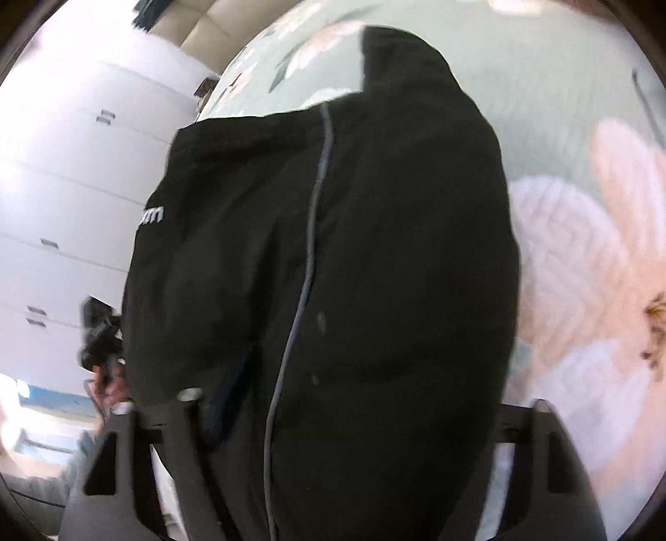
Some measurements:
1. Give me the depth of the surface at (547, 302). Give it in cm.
From the viewpoint of this photo, the surface at (547, 302) is 9.2 cm away.
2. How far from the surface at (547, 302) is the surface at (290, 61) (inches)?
A string stretched from the surface at (290, 61) to the surface at (547, 302) would measure 24.0 in.
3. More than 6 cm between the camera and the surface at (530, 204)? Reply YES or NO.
YES
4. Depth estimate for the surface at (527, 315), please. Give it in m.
Relative to the camera, the surface at (527, 315) sits at a depth of 0.098 m.
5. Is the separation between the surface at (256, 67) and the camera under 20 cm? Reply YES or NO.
NO
